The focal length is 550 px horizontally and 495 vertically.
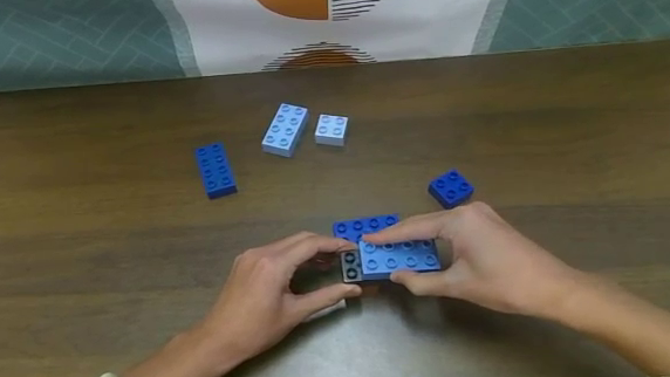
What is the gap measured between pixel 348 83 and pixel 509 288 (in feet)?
1.192

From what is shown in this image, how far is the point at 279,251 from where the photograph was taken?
0.459 m

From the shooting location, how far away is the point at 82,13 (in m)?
0.559

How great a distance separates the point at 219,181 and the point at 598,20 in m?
0.472

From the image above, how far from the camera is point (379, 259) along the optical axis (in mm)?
463

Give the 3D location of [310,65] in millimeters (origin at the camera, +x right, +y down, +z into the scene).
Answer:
(-31, -170, 680)

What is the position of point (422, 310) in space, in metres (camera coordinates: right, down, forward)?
(0.080, 0.125, 0.527)

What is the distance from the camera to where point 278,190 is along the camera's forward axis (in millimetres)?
592

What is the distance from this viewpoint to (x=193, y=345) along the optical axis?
0.438 m

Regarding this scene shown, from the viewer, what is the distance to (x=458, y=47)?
2.162ft

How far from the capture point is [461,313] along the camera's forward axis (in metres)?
0.525

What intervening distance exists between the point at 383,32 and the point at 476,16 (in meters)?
0.102

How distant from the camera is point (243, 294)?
448mm

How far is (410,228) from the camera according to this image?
433 mm

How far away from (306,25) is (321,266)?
0.292 meters

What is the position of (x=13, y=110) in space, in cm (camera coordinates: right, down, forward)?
(-40.8, -11.0, 66.5)

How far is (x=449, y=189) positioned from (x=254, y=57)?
0.942 ft

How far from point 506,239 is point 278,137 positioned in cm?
28.7
